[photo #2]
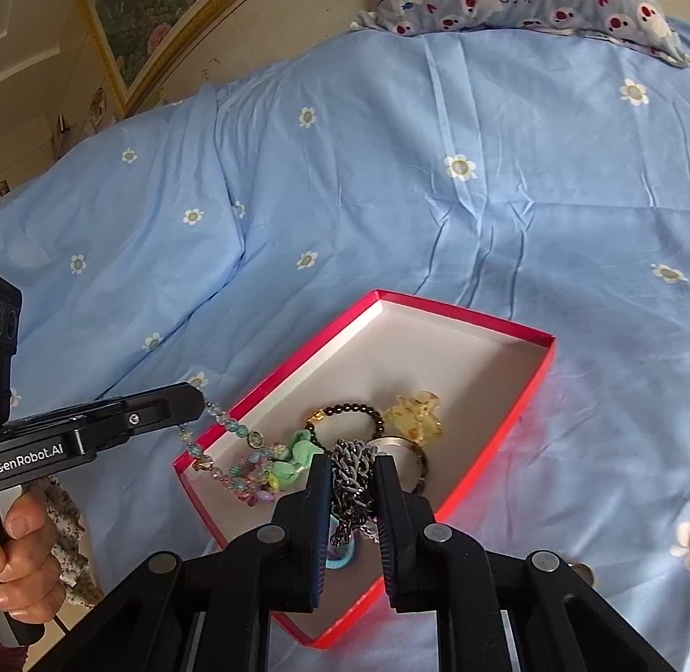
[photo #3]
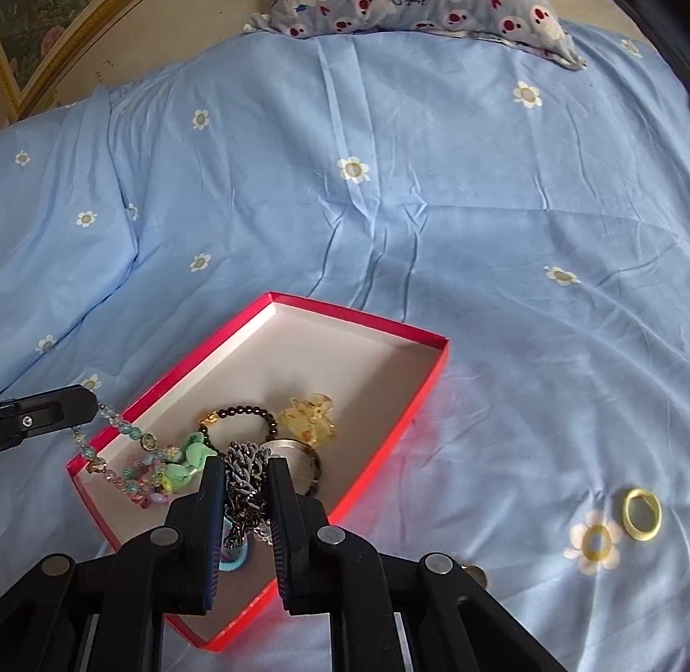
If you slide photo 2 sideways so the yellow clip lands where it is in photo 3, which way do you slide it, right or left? left
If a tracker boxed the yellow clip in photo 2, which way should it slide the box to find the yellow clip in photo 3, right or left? left
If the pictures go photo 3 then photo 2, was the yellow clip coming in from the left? yes
